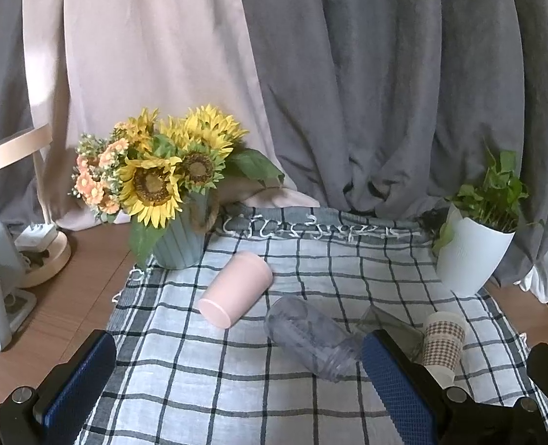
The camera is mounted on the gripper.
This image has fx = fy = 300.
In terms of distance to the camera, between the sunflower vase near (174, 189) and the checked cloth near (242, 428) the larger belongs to the sunflower vase.
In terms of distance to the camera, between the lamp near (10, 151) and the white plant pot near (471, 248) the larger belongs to the white plant pot.
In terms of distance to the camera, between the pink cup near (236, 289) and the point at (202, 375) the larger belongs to the pink cup near (236, 289).
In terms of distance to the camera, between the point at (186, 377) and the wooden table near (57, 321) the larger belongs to the wooden table near (57, 321).
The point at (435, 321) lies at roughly 0.360 metres from the camera.
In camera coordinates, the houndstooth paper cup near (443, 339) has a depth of 0.329 metres.
